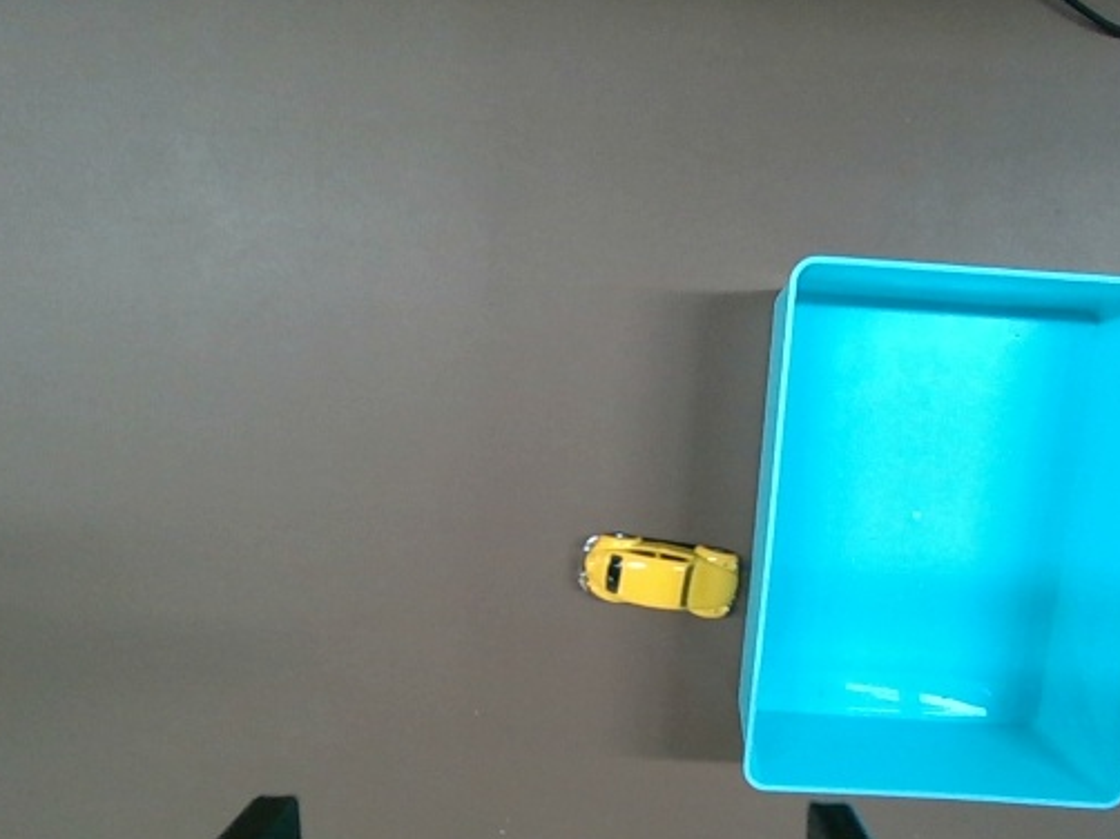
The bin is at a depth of 613 millimeters.
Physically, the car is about 110 millimeters in length.
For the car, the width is 46 millimeters.
